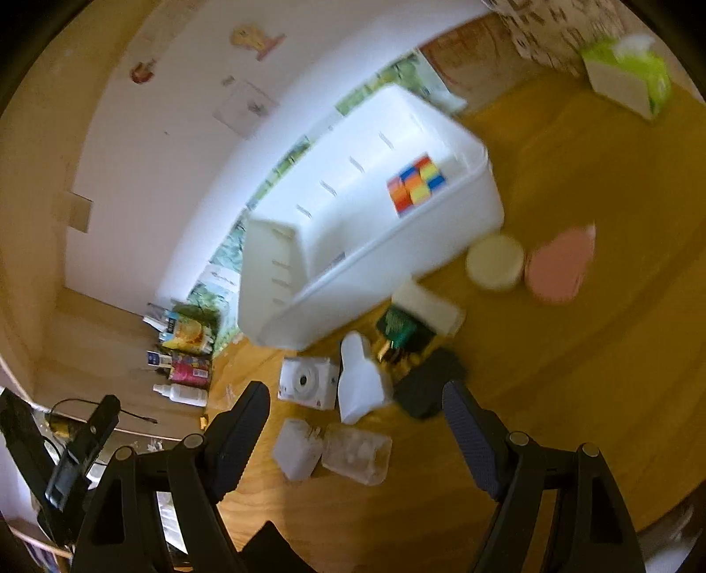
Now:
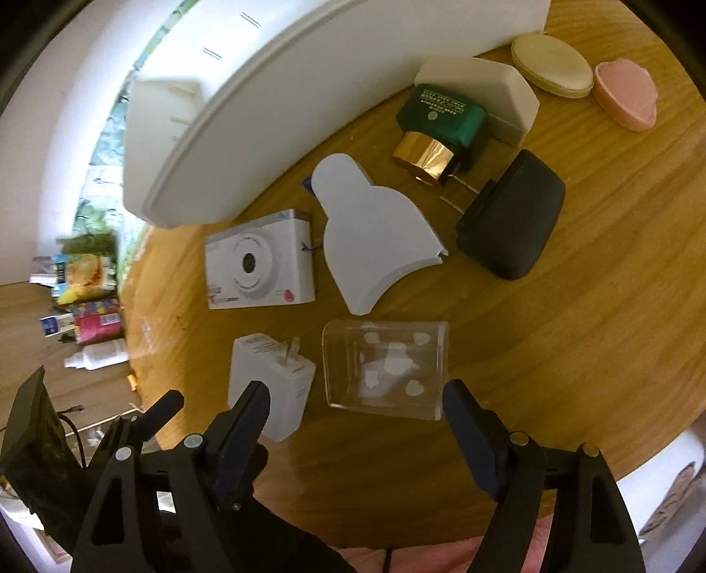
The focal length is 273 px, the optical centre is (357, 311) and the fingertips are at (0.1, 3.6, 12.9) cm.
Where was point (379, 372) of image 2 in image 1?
[355, 456]
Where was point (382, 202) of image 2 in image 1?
[366, 368]
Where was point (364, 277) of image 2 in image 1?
[349, 405]
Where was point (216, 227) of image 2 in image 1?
[291, 353]
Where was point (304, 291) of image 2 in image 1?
[327, 403]
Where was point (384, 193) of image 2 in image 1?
[367, 363]
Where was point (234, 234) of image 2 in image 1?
[299, 361]
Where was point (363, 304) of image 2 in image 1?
[350, 419]
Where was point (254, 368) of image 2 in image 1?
[290, 435]
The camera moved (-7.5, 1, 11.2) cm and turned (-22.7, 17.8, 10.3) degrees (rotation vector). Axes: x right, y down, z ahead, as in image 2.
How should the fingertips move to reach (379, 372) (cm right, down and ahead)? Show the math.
Same point in image 1: (355, 456)
Lens distortion: significant, but it mostly cancels in the depth
Corrected for the turn = (355, 456) rotated by (22.7, -17.8, -10.3) degrees = (287, 344)
Parallax in x = 287 - 379 = -92 px
Pixels from centre = 287 - 357 = -70 px
Depth = (focal length * move right - pixels from centre * move ahead) / parallax = (273 * (-7.5) - (-70) * 11.2) / (-92) = (-2047.5 - (-784)) / (-92) = -1263.5 / (-92) = 13.7 cm
Right of the camera = (x - centre x) * depth / focal length = (379 - 357) * 13.7 / 273 = 1.1 cm
Down from the camera = (y - centre y) * depth / focal length = (372 - 311) * 13.7 / 273 = 3.1 cm
Offset = (right, down, depth) - fingertips = (1.1, 3.1, 13.7) - (0.1, 3.6, 12.9) = (1.0, -0.5, 0.8) cm
Between the fingers? maybe
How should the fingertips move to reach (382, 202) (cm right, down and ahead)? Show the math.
Same point in image 1: (366, 368)
Lens distortion: small
Corrected for the turn = (366, 368) rotated by (22.7, -17.8, -10.3) degrees = (279, 264)
Parallax in x = 279 - 382 = -103 px
Pixels from centre = 279 - 357 = -78 px
Depth = (focal length * move right - pixels from centre * move ahead) / parallax = (273 * (-7.5) - (-78) * 11.2) / (-103) = (-2047.5 - (-873.6)) / (-103) = -1173.9 / (-103) = 11.4 cm
Right of the camera: about 1.1 cm
Down from the camera: about -4.9 cm
Offset = (right, down, depth) - fingertips = (1.1, -4.9, 11.4) - (0.1, 3.6, 12.9) = (1.0, -8.5, -1.5) cm
Between the fingers? no
